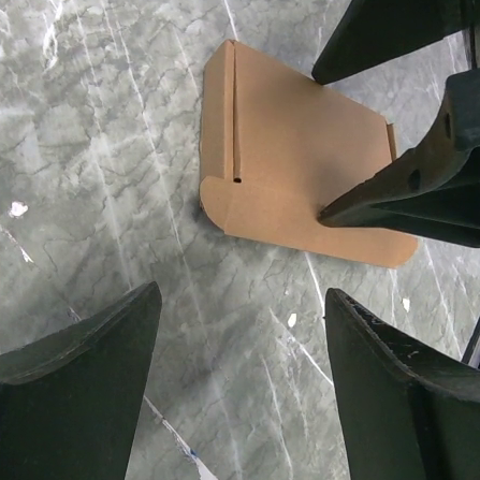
### Measure how far the sharp brown cardboard paper box @ (288, 144) is from the gripper's fingertips. In inches, please. Just the number.
3.9

